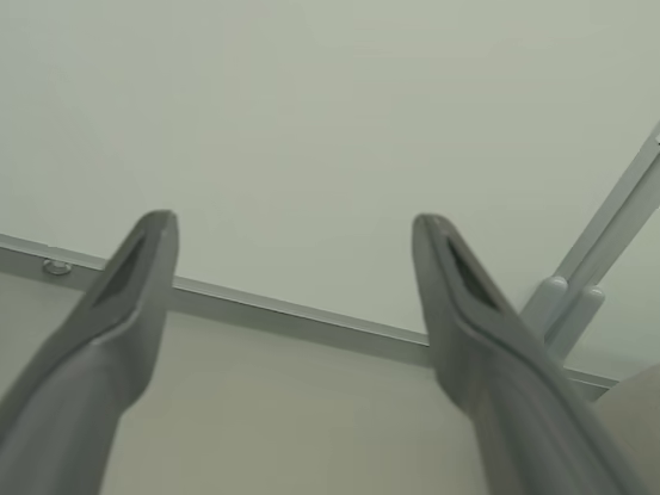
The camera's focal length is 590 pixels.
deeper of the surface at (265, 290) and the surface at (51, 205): the surface at (265, 290)
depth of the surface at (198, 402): 710mm
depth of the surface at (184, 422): 682mm
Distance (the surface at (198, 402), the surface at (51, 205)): 296mm
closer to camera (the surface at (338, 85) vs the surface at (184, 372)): the surface at (338, 85)
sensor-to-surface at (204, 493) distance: 624mm
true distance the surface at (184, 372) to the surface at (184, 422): 73mm
